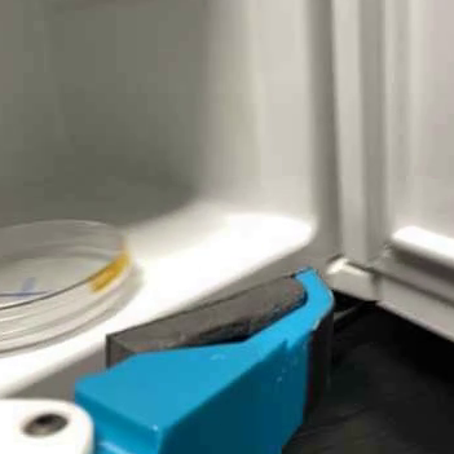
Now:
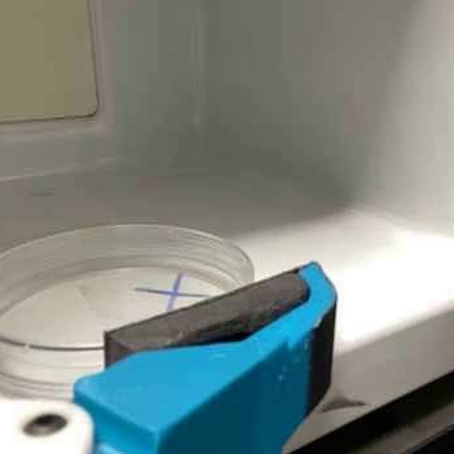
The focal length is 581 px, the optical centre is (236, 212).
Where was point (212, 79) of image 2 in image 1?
[65, 95]
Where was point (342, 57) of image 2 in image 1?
[163, 71]
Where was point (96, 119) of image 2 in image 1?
out of view
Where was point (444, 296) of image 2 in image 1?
[251, 265]
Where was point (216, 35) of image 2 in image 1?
[61, 55]
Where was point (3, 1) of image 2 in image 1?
out of view
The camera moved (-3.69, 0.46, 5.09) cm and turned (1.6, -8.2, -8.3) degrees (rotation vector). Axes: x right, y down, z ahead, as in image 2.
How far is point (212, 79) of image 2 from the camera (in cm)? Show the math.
In image 1: (65, 95)
Lens distortion: small
With the camera's turn undone = (65, 95) rotated by (-1.6, 8.2, 8.3) degrees = (169, 98)
Disparity in x = 169 - 212 = -43 px
Pixels from centre = 169 - 236 = -67 px
Depth = (focal length * move right - pixels from centre * move ahead) / disparity = (581 * (-3.69) - (-67) * 5.09) / (-43) = (-2143.89 - (-341.03)) / (-43) = -1802.86 / (-43) = 41.9 cm
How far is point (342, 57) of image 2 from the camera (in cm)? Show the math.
In image 1: (163, 71)
Lens distortion: small
With the camera's turn undone = (163, 71) rotated by (-1.6, 8.2, 8.3) degrees = (266, 86)
Disparity in x = 266 - 342 = -76 px
Pixels from centre = 266 - 236 = 30 px
Depth = (focal length * move right - pixels from centre * move ahead) / disparity = (581 * (-3.69) - 30 * 5.09) / (-76) = (-2143.89 - 152.7) / (-76) = -2296.59 / (-76) = 30.2 cm
